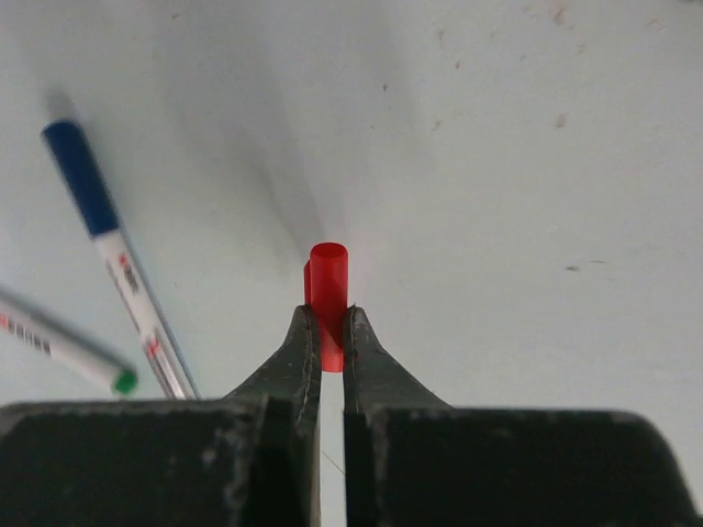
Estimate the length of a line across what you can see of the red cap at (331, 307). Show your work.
Actual size ≈ 1.0 cm
Opposite edges: (312, 307), (347, 307)
Apparent size = 347 − 312 = 35 px
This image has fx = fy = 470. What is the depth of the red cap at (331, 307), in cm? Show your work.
Depth = focal length × actual size / apparent size = 470 × 1.0 / 35 = 13.4 cm
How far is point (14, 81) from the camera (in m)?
0.166
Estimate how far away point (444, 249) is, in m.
0.158
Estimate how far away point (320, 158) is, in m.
0.155
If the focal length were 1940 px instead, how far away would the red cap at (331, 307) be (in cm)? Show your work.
Depth = focal length × actual size / apparent size = 1940 × 1.0 / 35 = 55.4 cm
